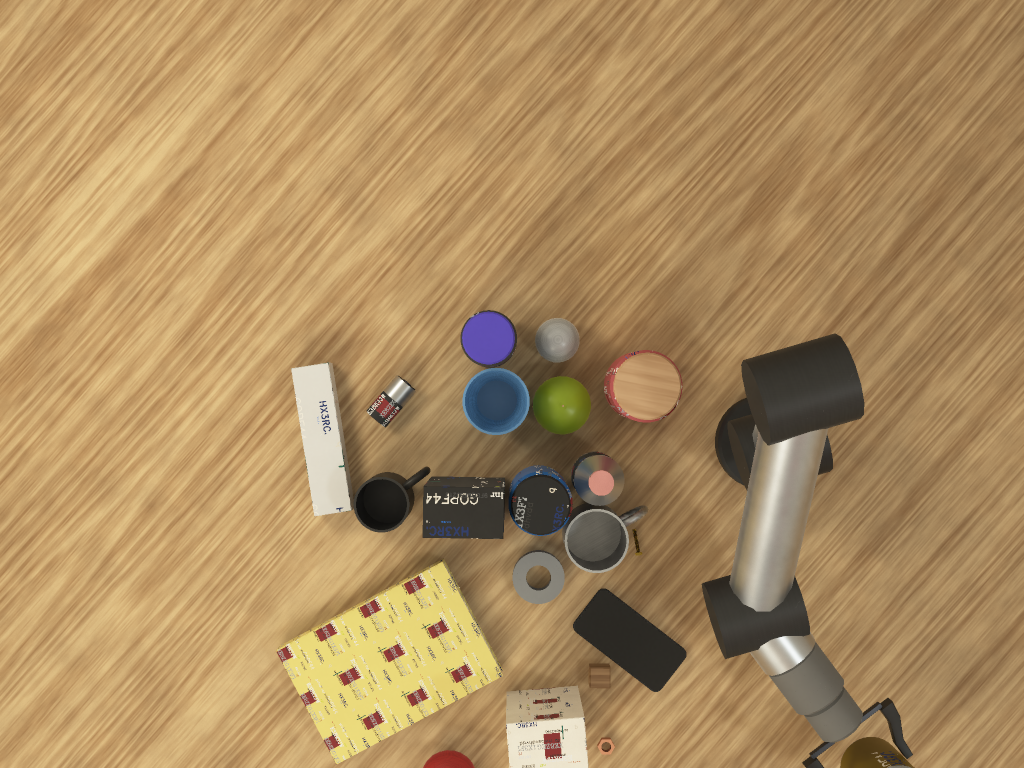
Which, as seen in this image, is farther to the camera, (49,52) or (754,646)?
(49,52)

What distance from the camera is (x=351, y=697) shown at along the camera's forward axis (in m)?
1.756

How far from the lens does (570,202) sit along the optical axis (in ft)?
5.868

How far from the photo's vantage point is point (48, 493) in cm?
179.0

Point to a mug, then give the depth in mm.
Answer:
(598, 536), 1786 mm

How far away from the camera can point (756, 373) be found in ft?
4.619

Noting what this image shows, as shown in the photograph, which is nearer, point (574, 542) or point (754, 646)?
point (754, 646)

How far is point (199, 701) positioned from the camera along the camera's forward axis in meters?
1.790

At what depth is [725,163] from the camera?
178.9 cm

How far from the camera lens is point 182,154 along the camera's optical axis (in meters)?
1.789

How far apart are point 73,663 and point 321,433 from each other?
44.3 cm

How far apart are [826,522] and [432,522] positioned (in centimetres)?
52.6

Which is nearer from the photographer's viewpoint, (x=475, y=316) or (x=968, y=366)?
(x=475, y=316)

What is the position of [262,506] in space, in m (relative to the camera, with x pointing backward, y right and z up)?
(-1.790, -0.322, -0.158)

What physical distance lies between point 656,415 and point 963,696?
1.861 feet

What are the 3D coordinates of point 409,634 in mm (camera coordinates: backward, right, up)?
(-1756, -130, -317)

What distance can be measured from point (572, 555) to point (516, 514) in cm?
13.9

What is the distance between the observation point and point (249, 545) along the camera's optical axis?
5.872 ft
